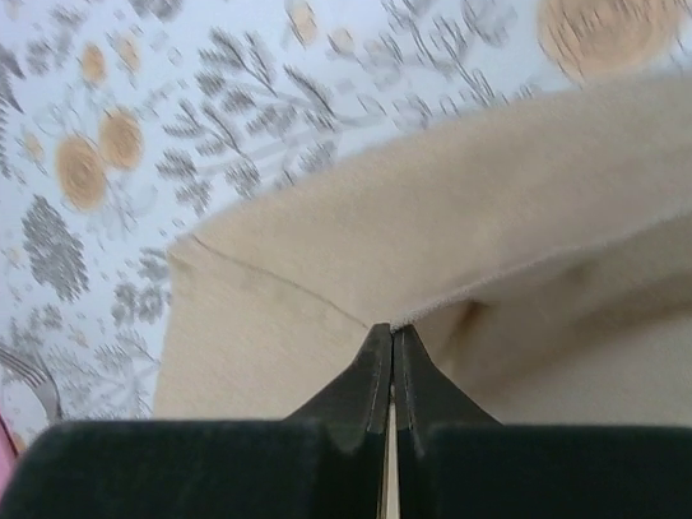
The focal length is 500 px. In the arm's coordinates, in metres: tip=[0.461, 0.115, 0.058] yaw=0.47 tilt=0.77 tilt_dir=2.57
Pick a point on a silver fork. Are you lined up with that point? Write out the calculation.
Silver fork: pixel (37, 378)
Going straight down, the gripper lands at: (441, 304)
Error right in the picture: about -0.292 m
Error up in the picture: about -0.092 m
Picture right, in the arm's axes = (cos(yaw), sin(yaw)) = (cos(0.47), sin(0.47)) = (0.892, 0.453)
Picture up, in the arm's axes = (-sin(yaw), cos(yaw)) = (-0.453, 0.892)
Move = error right * picture right + error up * picture up = -0.292 * (0.892, 0.453) + (-0.092) * (-0.453, 0.892) = (-0.219, -0.214) m
New position = tip + move = (0.461, 0.115) + (-0.219, -0.214) = (0.242, -0.099) m
Distance to move = sqrt((-0.219)^2 + (-0.214)^2) = 0.306 m
Lined up (within 0.02 m)? 0.306 >= 0.02, so no
